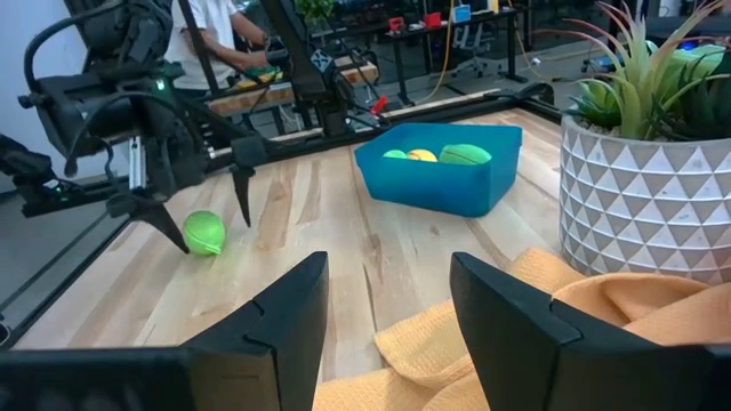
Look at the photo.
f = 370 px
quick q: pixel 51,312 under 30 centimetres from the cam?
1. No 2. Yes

1. No

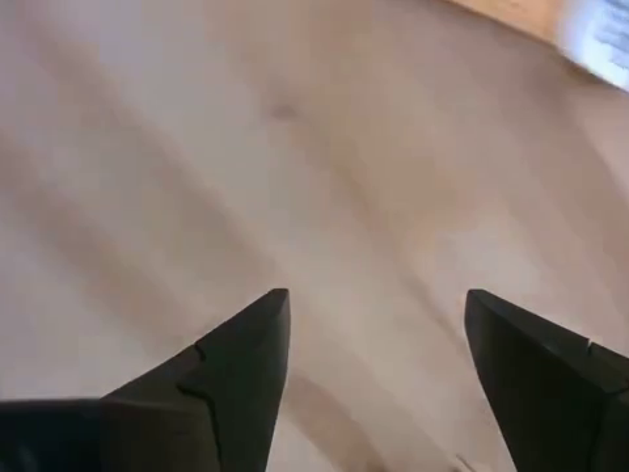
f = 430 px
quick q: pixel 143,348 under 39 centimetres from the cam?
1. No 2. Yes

2. Yes

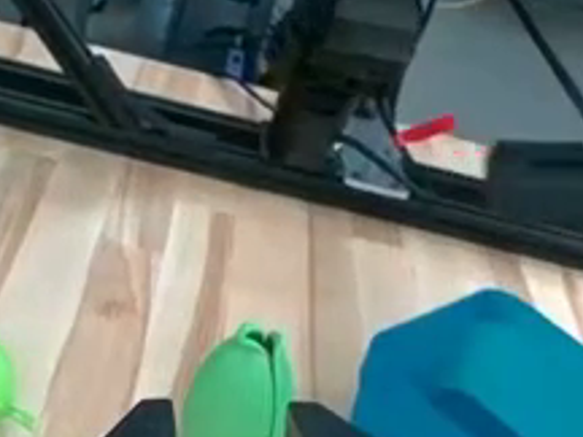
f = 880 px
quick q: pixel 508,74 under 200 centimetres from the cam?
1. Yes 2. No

2. No

